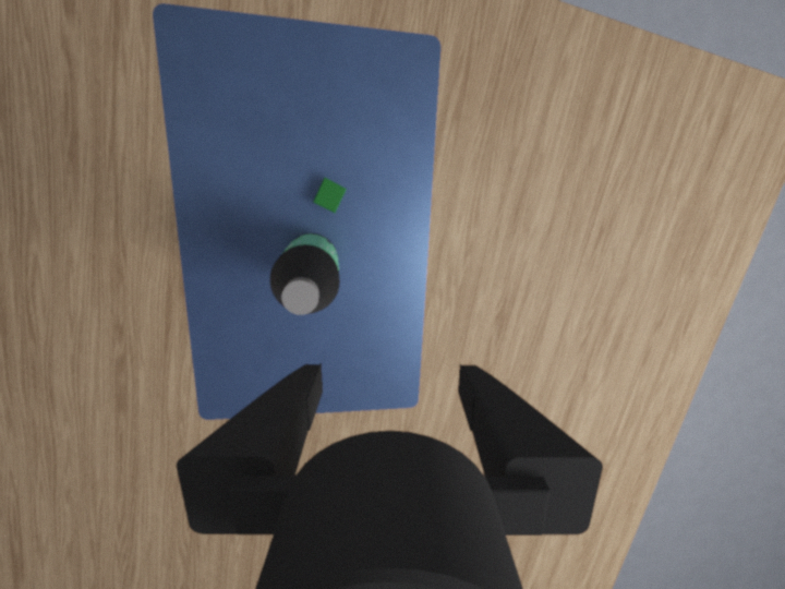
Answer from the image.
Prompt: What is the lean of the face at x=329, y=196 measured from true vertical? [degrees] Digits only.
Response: 90

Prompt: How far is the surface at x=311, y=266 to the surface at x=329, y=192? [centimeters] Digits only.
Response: 16.0

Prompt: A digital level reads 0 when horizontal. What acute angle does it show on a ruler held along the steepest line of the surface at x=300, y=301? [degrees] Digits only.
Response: 0

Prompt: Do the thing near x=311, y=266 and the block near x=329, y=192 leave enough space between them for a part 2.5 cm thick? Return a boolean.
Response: true

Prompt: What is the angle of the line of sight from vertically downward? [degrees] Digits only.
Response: 18

